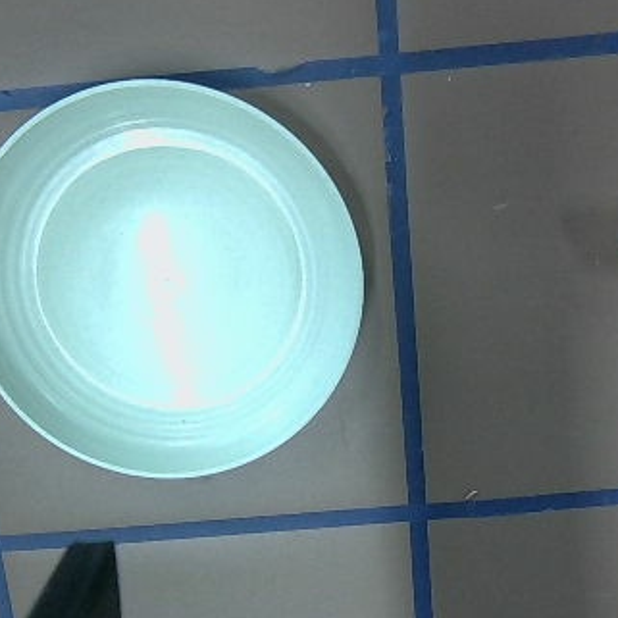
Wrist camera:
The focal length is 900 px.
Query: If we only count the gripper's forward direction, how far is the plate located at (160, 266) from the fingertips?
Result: 300 mm
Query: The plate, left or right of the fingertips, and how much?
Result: Left by 100 mm
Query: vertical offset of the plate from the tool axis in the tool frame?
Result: Up by 14 mm
